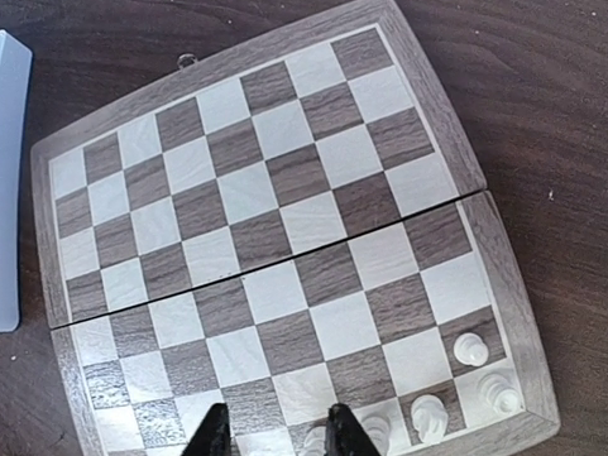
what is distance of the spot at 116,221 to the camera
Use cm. 25.5
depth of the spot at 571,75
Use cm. 24.2
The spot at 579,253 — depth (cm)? 22.6
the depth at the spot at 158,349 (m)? 0.237
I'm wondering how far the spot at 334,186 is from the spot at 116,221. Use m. 0.138
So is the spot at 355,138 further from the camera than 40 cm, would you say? no
